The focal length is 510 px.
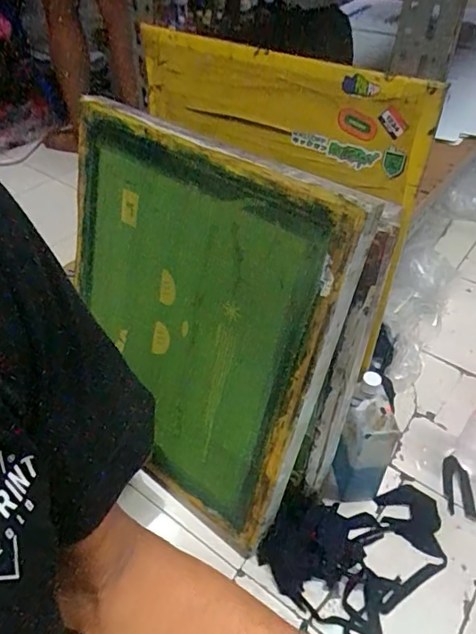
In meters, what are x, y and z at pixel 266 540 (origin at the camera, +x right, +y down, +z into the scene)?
(0.042, 0.331, 0.750)

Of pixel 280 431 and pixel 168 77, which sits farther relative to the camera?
pixel 168 77

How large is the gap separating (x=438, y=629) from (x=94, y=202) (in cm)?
76.9

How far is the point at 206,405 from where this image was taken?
0.73 meters

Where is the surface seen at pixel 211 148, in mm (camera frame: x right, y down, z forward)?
(-30, -191, 574)

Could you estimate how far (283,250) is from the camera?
564 millimetres

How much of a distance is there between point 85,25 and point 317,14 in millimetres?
965

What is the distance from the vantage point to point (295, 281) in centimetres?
57.0

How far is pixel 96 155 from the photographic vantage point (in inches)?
27.26

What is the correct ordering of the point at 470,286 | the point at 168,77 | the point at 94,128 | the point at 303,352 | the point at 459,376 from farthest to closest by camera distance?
the point at 470,286
the point at 459,376
the point at 168,77
the point at 94,128
the point at 303,352

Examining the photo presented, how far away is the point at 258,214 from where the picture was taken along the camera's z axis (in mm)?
569

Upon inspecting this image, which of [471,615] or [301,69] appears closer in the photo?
[301,69]

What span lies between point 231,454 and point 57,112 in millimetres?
1338

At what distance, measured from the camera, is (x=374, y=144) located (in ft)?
2.10

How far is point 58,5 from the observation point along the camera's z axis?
4.704 ft

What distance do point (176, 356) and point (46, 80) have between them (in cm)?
122.8

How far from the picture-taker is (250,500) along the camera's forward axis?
2.381ft

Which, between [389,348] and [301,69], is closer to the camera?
[301,69]

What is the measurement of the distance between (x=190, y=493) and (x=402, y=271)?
2.272 ft

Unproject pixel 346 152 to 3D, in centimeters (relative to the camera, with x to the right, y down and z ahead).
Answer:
(14.1, -21.5, 65.9)

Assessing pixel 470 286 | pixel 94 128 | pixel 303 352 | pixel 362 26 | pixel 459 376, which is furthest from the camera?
pixel 362 26

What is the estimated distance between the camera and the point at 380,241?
1.764ft

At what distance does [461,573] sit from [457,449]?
0.21 m
